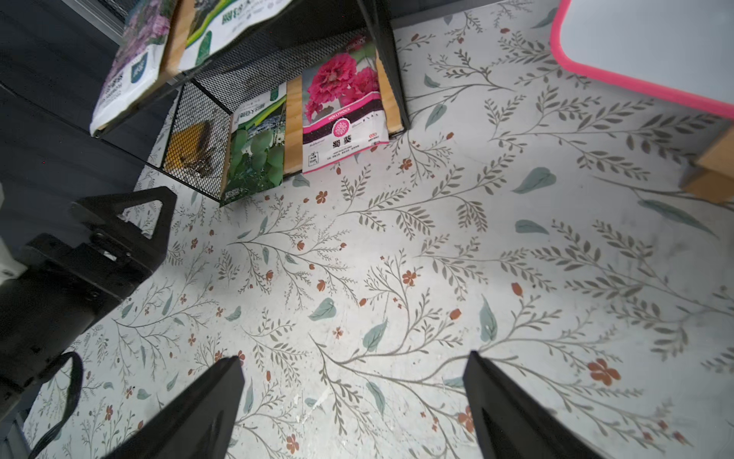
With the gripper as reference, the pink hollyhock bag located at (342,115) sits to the left.
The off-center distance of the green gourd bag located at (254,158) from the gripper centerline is 15 cm left.
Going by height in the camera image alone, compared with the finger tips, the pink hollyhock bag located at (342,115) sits higher.
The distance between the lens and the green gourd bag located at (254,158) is 38 cm.
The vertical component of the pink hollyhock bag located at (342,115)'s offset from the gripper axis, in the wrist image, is 6 cm up.
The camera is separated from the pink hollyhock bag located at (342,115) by 33 cm.
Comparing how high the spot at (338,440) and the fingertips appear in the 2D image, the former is lower.
